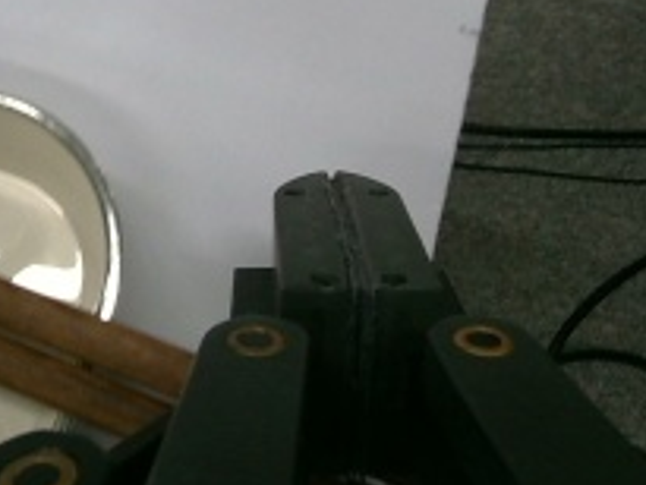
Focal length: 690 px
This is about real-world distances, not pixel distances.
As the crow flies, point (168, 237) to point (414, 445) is 6.3cm.
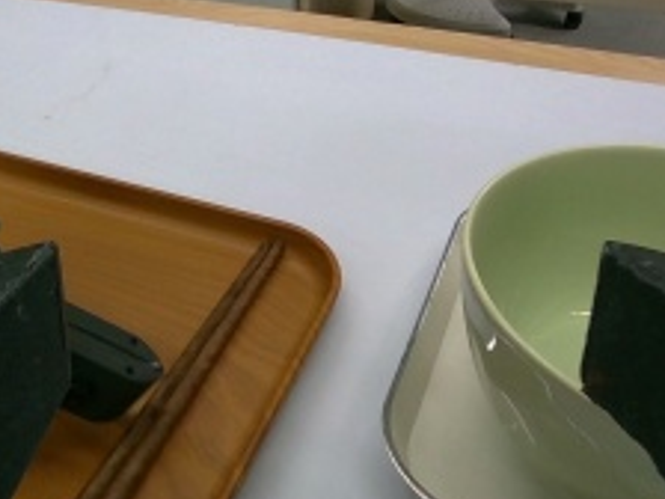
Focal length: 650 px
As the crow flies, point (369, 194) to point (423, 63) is 15.1cm.
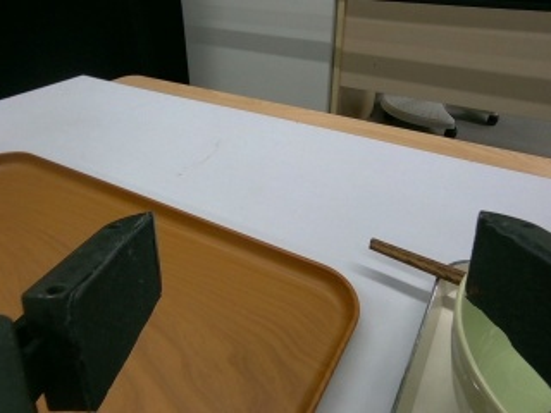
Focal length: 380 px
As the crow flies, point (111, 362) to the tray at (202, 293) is 16.5cm.
